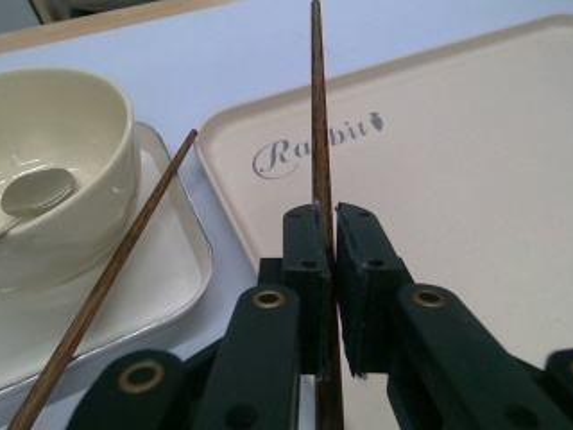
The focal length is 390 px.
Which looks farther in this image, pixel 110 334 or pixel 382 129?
pixel 382 129

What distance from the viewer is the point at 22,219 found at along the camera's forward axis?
0.200 meters

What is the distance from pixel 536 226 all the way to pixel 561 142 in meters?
0.083

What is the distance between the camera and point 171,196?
0.231 m

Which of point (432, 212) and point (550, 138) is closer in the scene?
point (432, 212)

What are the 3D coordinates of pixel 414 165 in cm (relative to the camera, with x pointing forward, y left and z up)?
(24.6, -8.1, 3.1)

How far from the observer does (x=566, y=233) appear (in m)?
0.212

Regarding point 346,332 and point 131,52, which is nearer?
point 346,332

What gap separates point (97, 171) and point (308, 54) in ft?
0.673

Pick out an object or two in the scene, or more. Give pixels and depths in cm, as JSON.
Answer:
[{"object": "spoon", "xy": [36, 190], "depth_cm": 20.8}, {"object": "small white tray", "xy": [176, 233], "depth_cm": 21.4}]

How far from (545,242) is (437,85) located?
15.0 centimetres

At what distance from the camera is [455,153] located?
0.253 m

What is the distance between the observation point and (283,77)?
314mm

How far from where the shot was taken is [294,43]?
348mm

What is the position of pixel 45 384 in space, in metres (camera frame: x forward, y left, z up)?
(0.145, 0.091, -0.064)

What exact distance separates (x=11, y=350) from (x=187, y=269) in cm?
8.4

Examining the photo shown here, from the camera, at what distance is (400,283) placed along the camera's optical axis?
77mm

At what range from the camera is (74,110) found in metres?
0.211
